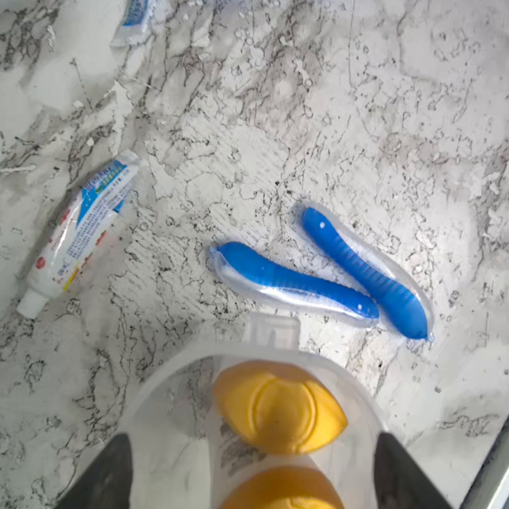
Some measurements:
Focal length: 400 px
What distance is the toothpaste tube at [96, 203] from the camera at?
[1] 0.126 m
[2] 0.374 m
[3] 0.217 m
3
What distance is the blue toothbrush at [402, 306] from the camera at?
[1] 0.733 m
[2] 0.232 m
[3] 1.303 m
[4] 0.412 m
2
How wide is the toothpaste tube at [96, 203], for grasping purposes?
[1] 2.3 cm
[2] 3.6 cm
1
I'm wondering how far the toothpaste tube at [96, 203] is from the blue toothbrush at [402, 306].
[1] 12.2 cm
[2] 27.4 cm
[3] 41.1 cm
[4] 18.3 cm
4
